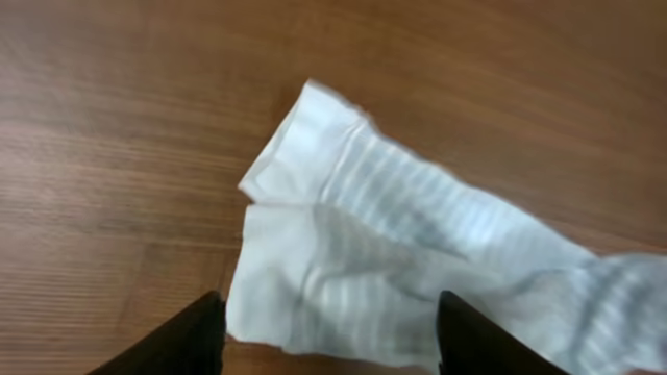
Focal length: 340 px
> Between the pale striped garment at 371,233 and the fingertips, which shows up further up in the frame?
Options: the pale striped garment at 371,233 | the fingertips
the pale striped garment at 371,233
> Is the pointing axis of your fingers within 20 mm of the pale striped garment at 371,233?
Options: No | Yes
No
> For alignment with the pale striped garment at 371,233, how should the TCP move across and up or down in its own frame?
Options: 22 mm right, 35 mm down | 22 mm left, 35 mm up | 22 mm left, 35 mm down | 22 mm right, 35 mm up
22 mm right, 35 mm down
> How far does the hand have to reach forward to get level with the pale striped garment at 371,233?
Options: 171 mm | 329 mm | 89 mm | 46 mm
89 mm
